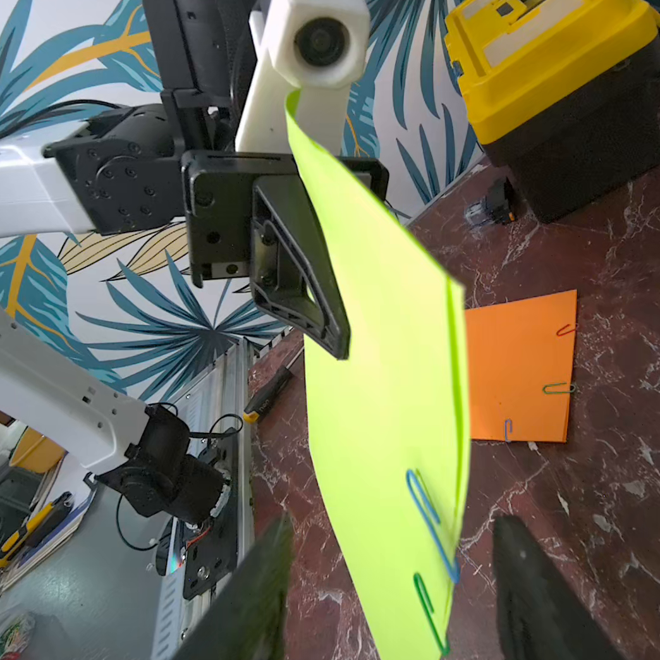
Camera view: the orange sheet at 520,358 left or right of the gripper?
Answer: Right, I think.
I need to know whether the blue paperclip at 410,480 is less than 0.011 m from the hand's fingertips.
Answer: No
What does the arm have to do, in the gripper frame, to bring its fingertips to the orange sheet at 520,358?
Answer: Go 0.124 m to the right, 0.148 m down and 0.280 m forward.
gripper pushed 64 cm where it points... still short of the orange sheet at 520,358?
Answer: No
